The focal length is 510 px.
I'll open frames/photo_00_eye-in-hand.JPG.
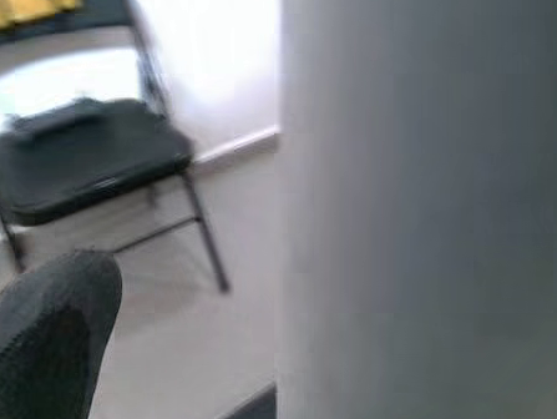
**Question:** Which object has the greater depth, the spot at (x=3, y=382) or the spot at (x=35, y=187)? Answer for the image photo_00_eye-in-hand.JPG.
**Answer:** The spot at (x=35, y=187) sits farther back.

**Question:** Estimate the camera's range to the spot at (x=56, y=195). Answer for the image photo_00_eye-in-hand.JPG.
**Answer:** 80.5 centimeters or so.

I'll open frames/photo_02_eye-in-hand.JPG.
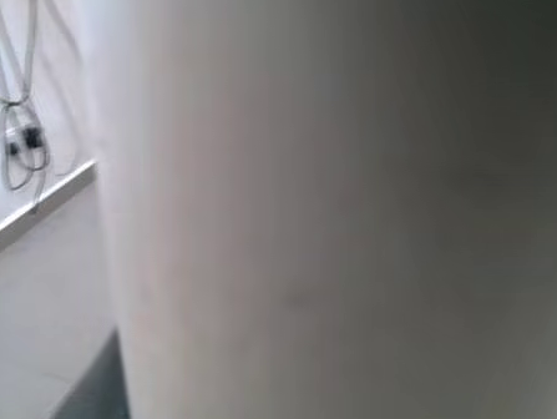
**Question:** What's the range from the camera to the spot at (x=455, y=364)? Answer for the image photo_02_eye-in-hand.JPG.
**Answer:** It's about 5.3 centimeters away.

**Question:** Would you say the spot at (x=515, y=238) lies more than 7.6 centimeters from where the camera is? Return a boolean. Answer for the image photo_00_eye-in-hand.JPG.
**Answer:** false

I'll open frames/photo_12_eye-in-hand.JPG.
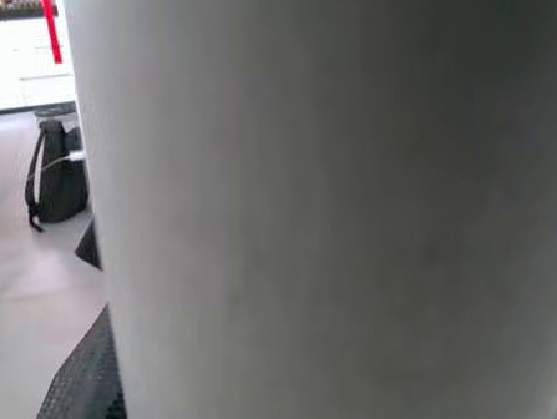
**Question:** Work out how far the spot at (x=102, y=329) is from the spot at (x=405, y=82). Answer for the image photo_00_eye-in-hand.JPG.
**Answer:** It's about 6.3 centimeters.

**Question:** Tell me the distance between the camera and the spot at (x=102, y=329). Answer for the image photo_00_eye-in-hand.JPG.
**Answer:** About 8.3 centimeters.

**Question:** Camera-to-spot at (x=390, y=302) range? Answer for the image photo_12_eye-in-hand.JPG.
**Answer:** The spot at (x=390, y=302) sits about 5.2 centimeters away.

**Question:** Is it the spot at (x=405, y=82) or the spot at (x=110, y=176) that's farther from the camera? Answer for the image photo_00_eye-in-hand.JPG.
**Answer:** The spot at (x=110, y=176) is deeper.

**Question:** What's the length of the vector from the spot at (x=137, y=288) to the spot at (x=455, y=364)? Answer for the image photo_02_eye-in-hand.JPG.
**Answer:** Roughly 3.5 centimeters.

